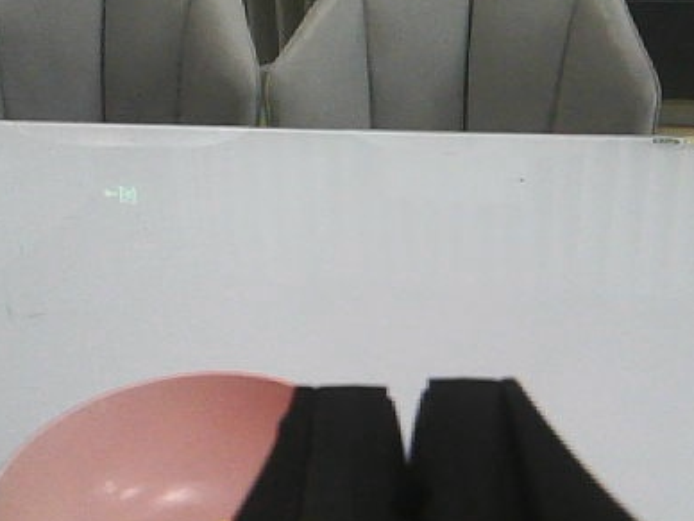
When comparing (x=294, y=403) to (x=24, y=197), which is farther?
(x=24, y=197)

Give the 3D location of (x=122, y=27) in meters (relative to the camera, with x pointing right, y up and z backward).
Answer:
(-0.306, 0.318, -1.205)

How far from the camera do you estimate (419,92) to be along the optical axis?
114.7cm

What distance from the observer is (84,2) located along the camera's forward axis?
1210 mm

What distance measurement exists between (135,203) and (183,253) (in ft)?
0.37

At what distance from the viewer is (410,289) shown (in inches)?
22.74

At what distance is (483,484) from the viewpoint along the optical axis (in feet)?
0.31

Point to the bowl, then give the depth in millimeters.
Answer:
[124,500], 376 millimeters

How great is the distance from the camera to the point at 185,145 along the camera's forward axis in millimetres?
859

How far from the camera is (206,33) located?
1.12 m

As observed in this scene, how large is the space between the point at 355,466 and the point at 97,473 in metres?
0.30

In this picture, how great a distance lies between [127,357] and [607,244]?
0.34 m

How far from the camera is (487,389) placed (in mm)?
113

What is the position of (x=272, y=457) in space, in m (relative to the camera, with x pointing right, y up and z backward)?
(-0.008, -0.021, -0.098)

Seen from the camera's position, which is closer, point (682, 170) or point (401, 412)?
point (401, 412)

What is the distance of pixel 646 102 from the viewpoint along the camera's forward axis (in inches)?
38.64

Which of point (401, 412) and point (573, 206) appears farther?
point (573, 206)

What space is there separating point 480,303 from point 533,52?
628 mm
